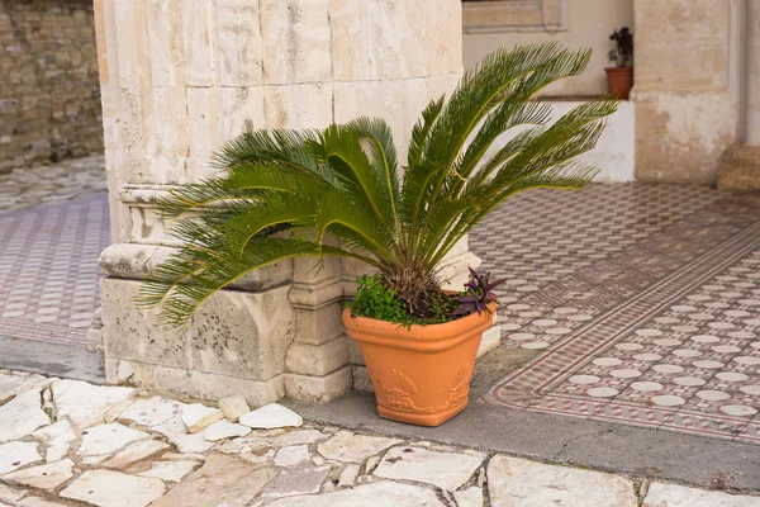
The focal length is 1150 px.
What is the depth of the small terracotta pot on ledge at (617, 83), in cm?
1128.9
